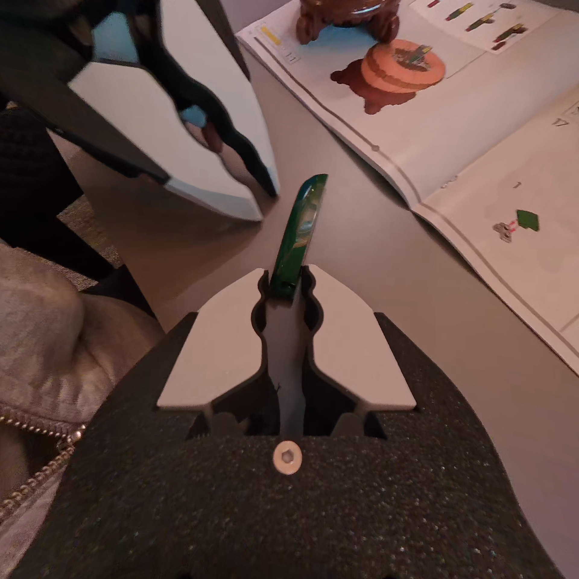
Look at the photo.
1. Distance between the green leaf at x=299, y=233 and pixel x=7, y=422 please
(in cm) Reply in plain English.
Approximately 14.2 cm.
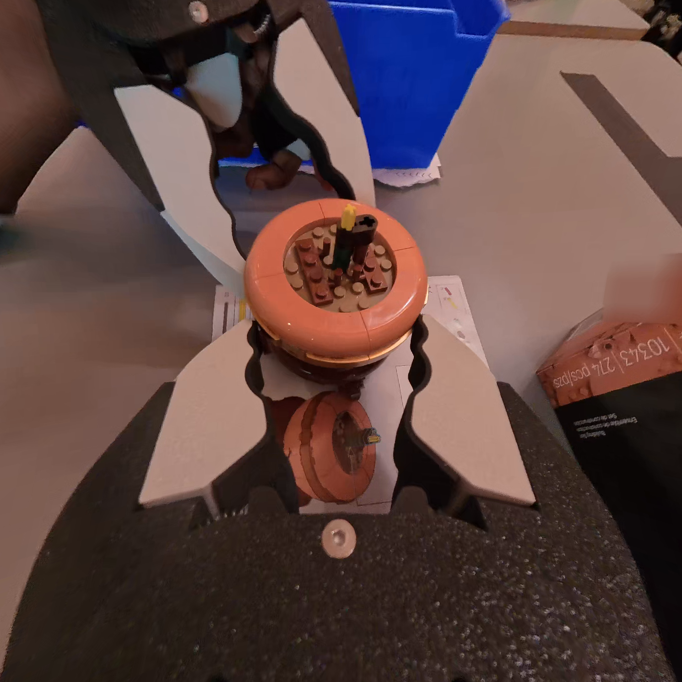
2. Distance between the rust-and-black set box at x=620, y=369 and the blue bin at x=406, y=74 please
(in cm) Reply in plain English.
Approximately 21.7 cm.
